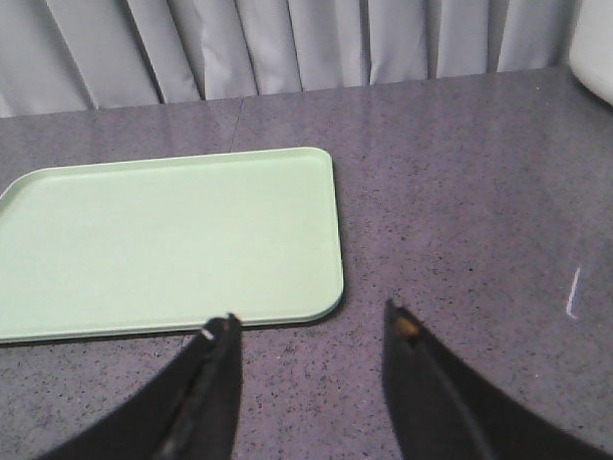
1. Distance of the point at <534, 436> relative to the point at <517, 161> (cm)? A rough figure will do.
53
2. How far away does the point at <534, 436> sit from the point where this was shot (cm)? A rough figure will do.
7
3. Is the point at <308, 327> nearer the camera than the point at <363, 162> is? Reply YES or NO.
YES
4. closest to cam between the point at <479, 360> and the point at <517, 161>?
point at <479, 360>
